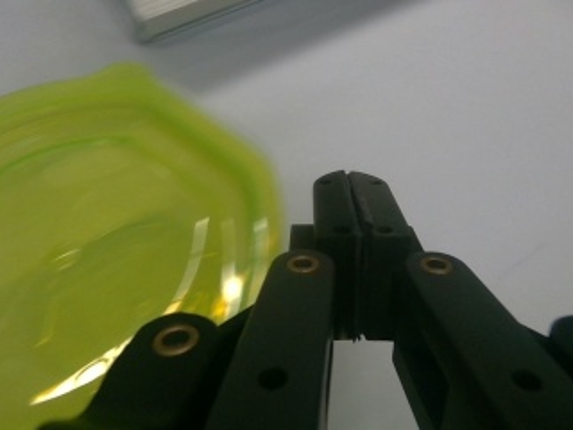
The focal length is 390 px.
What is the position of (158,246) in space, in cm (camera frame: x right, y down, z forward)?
(-5.3, 1.3, 16.7)

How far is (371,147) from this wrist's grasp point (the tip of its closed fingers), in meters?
0.080

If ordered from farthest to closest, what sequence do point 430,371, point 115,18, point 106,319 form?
point 115,18 → point 106,319 → point 430,371

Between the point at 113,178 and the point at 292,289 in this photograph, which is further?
the point at 113,178

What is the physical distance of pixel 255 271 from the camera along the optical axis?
6.08 inches

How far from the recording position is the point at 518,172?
0.174 m

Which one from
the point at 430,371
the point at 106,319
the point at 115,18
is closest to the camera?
the point at 430,371

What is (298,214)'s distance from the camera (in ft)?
0.544

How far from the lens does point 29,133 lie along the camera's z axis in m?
0.187

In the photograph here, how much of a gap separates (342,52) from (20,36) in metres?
0.168

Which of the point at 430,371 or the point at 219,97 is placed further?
the point at 219,97

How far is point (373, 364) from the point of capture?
13.9 centimetres

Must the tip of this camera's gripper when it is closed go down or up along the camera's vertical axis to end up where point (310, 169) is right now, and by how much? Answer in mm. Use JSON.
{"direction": "up", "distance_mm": 23}

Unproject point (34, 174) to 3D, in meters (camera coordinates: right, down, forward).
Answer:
(-0.110, -0.018, 0.181)

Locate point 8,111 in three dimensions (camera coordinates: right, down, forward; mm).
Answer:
(-128, -48, 191)

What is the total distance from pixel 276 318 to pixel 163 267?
0.358 feet

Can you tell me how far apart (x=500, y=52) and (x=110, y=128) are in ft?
0.686

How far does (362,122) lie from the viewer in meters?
0.186

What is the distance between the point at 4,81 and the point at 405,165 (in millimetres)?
197

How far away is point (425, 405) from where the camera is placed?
6.8 centimetres

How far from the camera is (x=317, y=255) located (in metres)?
0.083

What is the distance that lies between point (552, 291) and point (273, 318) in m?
0.140

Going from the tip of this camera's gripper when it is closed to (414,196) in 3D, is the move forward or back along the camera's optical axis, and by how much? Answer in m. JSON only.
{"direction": "forward", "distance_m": 0.059}

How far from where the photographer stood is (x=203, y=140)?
0.604 ft

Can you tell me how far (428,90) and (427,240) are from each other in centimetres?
8.5

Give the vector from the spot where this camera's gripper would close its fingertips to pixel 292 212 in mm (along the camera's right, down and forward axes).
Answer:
(-17, -3, 56)

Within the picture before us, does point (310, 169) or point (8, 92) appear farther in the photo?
point (8, 92)
